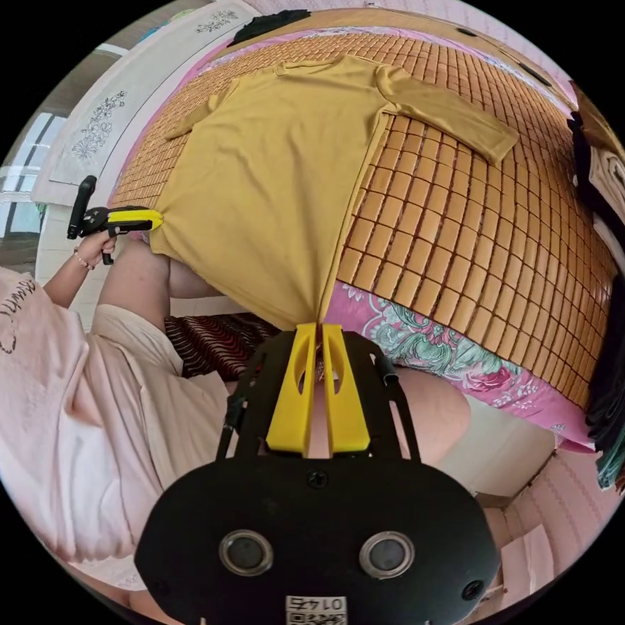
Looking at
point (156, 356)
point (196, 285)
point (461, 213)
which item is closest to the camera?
point (461, 213)

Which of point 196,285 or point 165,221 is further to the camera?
point 196,285

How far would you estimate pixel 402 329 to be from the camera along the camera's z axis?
20.4 cm

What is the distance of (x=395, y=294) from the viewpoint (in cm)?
19.8

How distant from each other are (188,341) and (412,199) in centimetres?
43.5

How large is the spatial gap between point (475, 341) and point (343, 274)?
0.17 meters

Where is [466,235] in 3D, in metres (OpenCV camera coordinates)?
(0.169, -0.088, 0.169)

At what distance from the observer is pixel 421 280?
0.19 m

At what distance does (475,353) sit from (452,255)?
11.3cm

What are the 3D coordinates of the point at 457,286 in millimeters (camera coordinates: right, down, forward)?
(154, -30, 175)

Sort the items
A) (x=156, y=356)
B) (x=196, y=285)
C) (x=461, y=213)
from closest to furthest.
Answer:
1. (x=461, y=213)
2. (x=156, y=356)
3. (x=196, y=285)

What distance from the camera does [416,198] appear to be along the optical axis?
0.608ft

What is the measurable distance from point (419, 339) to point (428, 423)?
3.62 inches

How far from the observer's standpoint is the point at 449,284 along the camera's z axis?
178 millimetres

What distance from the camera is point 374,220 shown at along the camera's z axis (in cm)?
20.2

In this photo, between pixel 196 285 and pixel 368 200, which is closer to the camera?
pixel 368 200

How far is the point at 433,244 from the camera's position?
0.18 metres

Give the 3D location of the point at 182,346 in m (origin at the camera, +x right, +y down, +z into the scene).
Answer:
(-0.257, 0.063, 0.335)

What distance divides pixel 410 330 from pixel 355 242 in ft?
0.38

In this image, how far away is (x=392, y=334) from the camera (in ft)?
0.69

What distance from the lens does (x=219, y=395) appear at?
23.6 cm

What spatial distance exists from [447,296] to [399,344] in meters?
0.08
